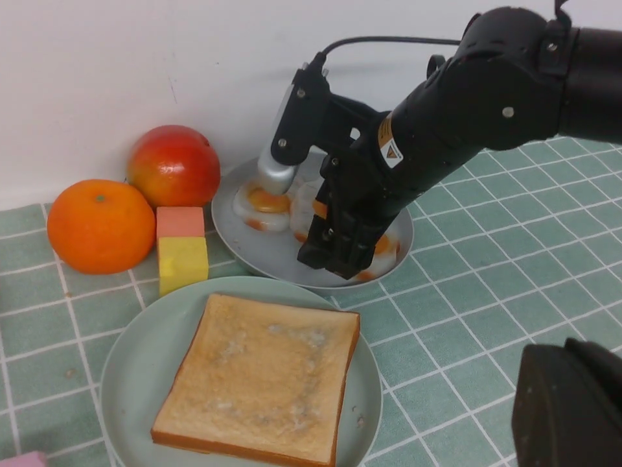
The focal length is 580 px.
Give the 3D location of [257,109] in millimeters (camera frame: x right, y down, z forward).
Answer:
(-51, -118, 560)

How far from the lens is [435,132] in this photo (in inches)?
13.59

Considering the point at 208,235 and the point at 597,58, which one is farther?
the point at 208,235

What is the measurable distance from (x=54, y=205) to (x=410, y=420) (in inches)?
11.95

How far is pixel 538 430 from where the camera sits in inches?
3.95

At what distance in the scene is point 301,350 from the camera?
0.395 m

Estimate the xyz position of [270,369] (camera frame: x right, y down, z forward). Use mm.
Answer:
(-26, 89, 383)

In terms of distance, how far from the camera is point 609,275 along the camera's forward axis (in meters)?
0.550

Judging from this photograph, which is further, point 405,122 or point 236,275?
point 236,275

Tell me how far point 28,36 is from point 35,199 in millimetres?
142

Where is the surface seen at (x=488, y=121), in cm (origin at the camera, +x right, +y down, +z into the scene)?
(9.8, -6.2, 32.0)

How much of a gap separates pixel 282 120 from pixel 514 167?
1.240 feet

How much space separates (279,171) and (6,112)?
9.00 inches

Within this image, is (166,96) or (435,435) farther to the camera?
(166,96)

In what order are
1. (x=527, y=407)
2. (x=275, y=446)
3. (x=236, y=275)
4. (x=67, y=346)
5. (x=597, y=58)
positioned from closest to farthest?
(x=527, y=407) → (x=597, y=58) → (x=275, y=446) → (x=67, y=346) → (x=236, y=275)

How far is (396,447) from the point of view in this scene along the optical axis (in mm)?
395

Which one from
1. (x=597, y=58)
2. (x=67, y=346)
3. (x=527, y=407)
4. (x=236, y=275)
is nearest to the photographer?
(x=527, y=407)

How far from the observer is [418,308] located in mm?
484

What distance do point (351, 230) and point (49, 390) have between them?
0.226m

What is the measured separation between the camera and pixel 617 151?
2.411 ft

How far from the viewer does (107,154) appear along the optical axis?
52.2cm

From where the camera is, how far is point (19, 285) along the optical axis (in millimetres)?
446

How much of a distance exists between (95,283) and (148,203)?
76mm
